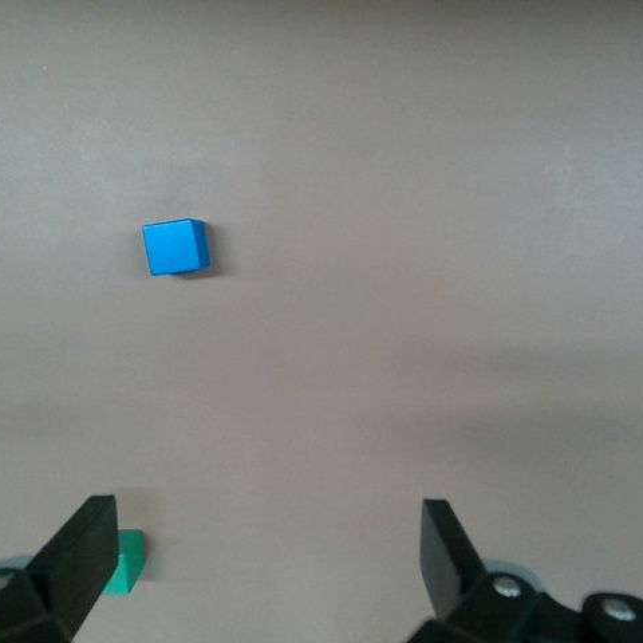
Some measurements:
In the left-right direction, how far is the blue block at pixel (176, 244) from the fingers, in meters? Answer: 0.114 m to the left.
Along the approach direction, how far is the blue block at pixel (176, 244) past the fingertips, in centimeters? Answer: 35.1 cm.
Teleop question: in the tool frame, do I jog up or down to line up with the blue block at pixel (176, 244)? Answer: Up.
